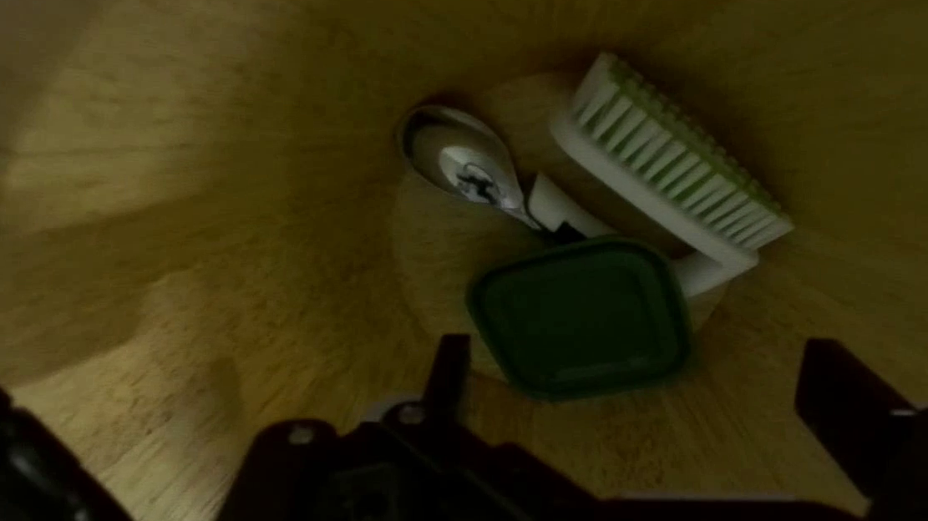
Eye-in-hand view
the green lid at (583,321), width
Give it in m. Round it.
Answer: Close to 0.09 metres.
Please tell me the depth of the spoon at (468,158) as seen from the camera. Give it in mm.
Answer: 236 millimetres or so.
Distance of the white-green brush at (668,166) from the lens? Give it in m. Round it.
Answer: I'd say 0.22 metres.
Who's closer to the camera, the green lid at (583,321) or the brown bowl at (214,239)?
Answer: the brown bowl
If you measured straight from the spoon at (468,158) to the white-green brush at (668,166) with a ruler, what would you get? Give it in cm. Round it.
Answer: 8 centimetres
